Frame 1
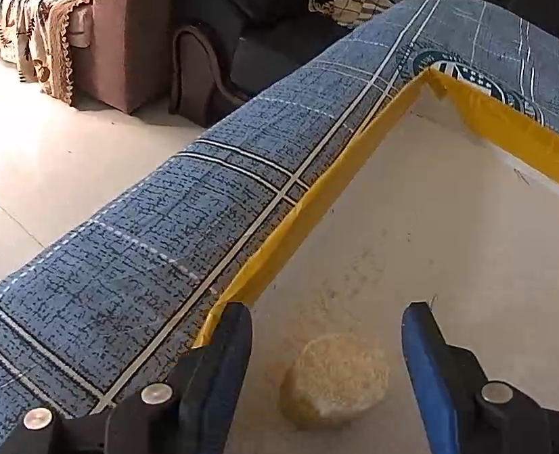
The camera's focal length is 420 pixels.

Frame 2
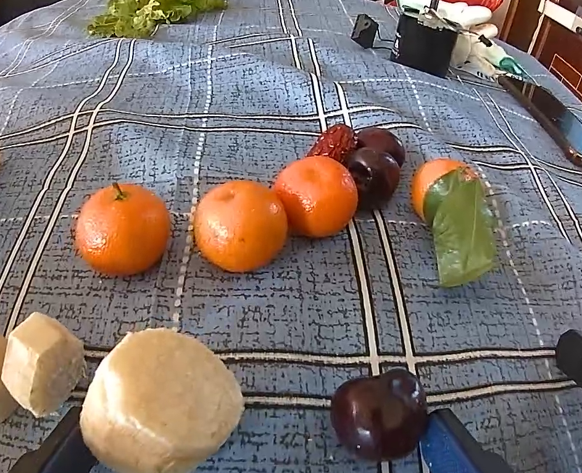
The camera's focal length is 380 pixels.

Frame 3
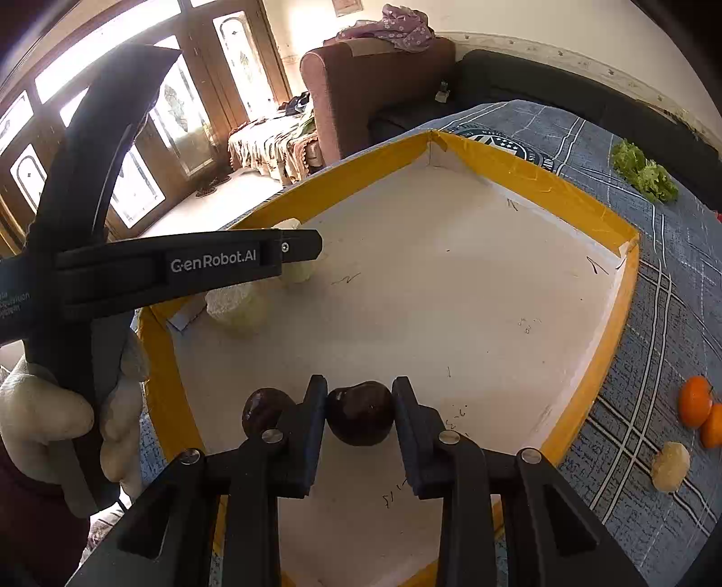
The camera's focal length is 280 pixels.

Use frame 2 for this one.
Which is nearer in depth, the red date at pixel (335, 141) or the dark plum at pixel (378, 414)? dark plum
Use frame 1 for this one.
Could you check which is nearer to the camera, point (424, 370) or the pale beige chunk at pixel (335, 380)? point (424, 370)
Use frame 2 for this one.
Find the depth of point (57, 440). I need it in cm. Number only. 7.1
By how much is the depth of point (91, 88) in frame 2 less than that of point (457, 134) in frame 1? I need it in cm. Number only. 5.9
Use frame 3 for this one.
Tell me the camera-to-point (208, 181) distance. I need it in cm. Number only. 235.1
